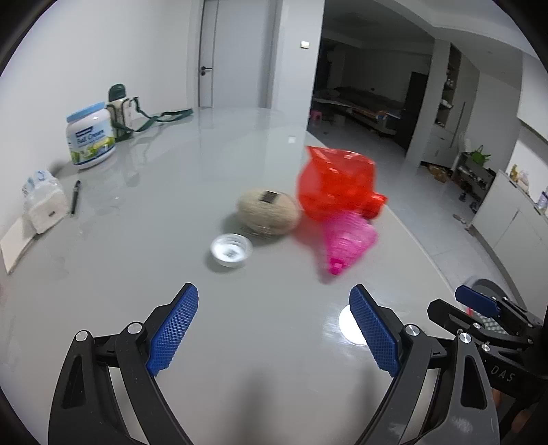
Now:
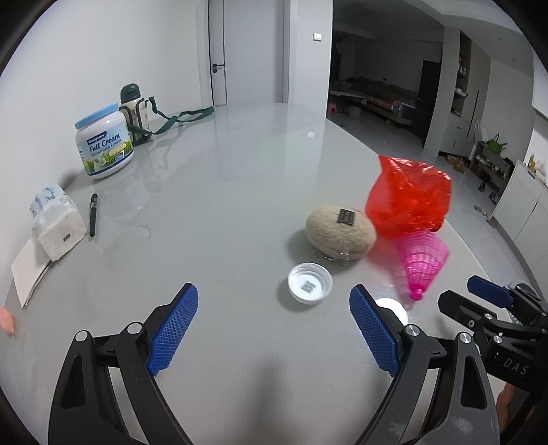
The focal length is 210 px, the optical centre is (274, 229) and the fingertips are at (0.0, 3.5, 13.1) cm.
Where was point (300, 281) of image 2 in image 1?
[224, 248]
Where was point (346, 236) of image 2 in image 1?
[265, 211]
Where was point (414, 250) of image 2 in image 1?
[336, 228]
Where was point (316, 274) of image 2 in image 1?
[239, 243]
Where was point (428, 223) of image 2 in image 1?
[354, 206]
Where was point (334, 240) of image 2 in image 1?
[254, 215]
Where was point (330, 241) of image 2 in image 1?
[251, 215]
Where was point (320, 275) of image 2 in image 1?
[242, 244]
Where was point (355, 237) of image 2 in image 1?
[274, 213]
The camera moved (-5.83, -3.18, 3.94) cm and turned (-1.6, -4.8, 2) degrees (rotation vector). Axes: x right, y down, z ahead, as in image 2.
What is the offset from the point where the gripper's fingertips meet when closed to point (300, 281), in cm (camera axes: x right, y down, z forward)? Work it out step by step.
Same point in image 1: (224, 248)
Lens distortion: small
Corrected for the turn = (224, 248) rotated by (1.6, 4.8, -2) degrees = (243, 243)
Parallax in x = 243 - 300 = -57 px
Pixels from centre = 243 - 274 = -31 px
Depth = (focal length · move right - pixels from centre · move ahead) / parallax = (210 · (-5.83) - (-31) · 3.94) / (-57) = (-1224.3 - (-122.14)) / (-57) = -1102.16 / (-57) = 19.3 cm
Right of the camera ≈ 2.5 cm
Down from the camera ≈ 5.0 cm
From the fingertips = (right, down, depth) - fingertips = (2.5, 5.0, 19.3) - (0.0, 3.5, 13.1) = (2.5, 1.5, 6.2) cm
If I closed now, would that point be between the fingertips? no
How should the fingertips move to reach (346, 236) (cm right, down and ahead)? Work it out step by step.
Same point in image 1: (265, 211)
Lens distortion: small
Corrected for the turn = (265, 211) rotated by (1.6, 4.8, -2) degrees = (282, 205)
Parallax in x = 282 - 346 = -64 px
Pixels from centre = 282 - 274 = 8 px
Depth = (focal length · move right - pixels from centre · move ahead) / parallax = (210 · (-5.83) - 8 · 3.94) / (-64) = (-1224.3 - 31.52) / (-64) = -1255.82 / (-64) = 19.6 cm
Right of the camera ≈ 7.0 cm
Down from the camera ≈ 0.6 cm
From the fingertips = (right, down, depth) - fingertips = (7.0, 0.6, 19.6) - (0.0, 3.5, 13.1) = (7.0, -2.9, 6.5) cm
If I closed now, would that point be between the fingertips? no
